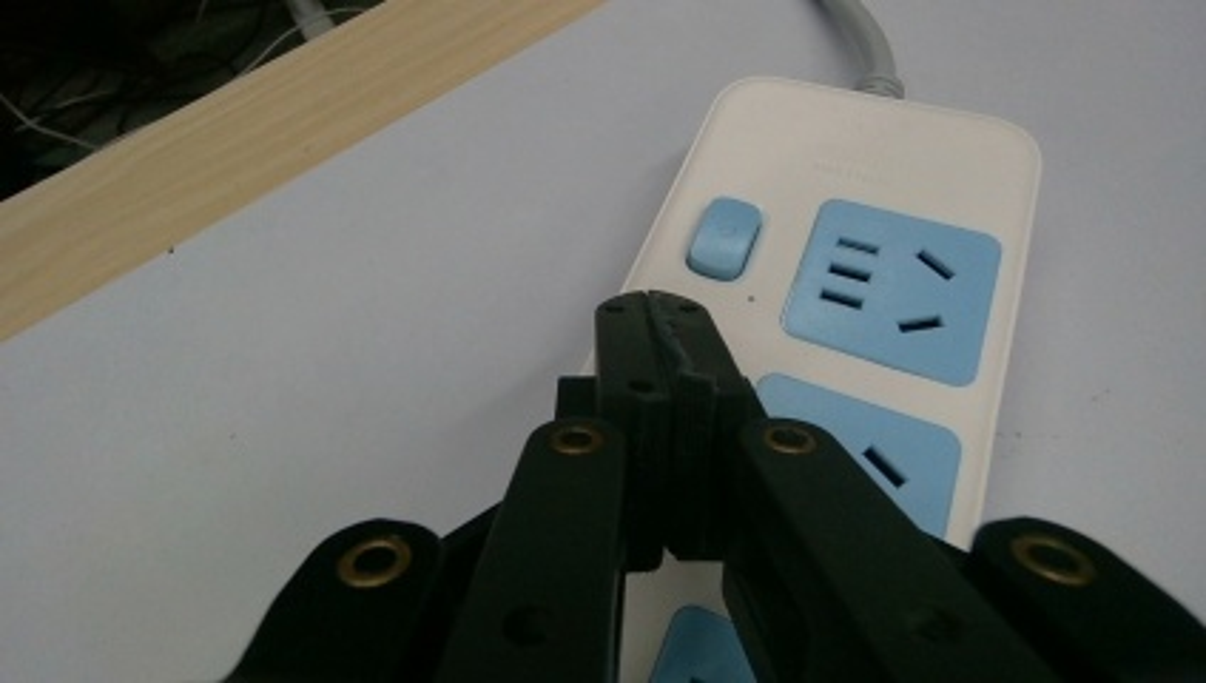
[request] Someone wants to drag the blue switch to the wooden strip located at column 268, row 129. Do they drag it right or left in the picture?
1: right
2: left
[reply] 2
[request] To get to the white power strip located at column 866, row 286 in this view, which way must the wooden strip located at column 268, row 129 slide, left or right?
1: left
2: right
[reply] 2
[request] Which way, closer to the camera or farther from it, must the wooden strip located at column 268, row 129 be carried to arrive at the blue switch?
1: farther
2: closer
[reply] 2
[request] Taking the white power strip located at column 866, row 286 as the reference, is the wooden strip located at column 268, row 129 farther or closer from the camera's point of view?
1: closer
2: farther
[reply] 2
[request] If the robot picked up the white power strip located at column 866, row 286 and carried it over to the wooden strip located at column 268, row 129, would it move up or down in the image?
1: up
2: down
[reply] 1
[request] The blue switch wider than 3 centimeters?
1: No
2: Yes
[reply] 1
